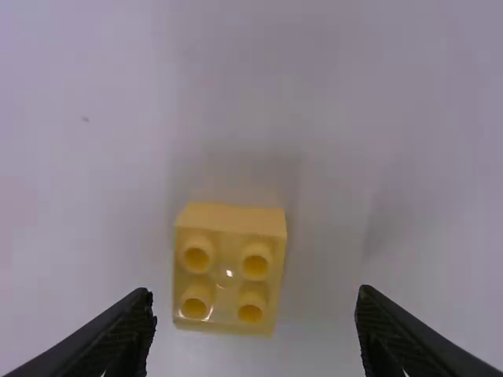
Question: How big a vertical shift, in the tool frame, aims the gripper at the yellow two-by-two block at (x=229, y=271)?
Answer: 0.5 inches up

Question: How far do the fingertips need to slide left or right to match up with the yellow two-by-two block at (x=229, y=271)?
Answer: 0.3 inches left

